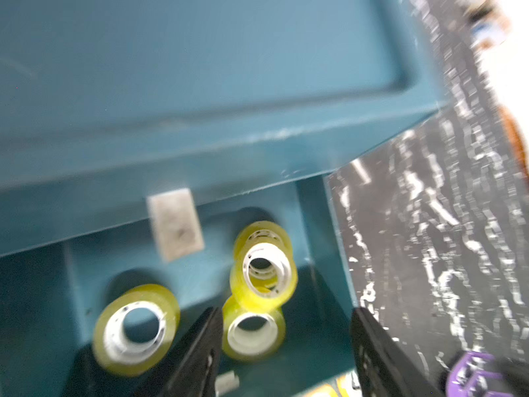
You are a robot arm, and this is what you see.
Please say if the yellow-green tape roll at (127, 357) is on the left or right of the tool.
left

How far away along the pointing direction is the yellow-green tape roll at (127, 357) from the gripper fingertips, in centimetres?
approximately 2.3 cm

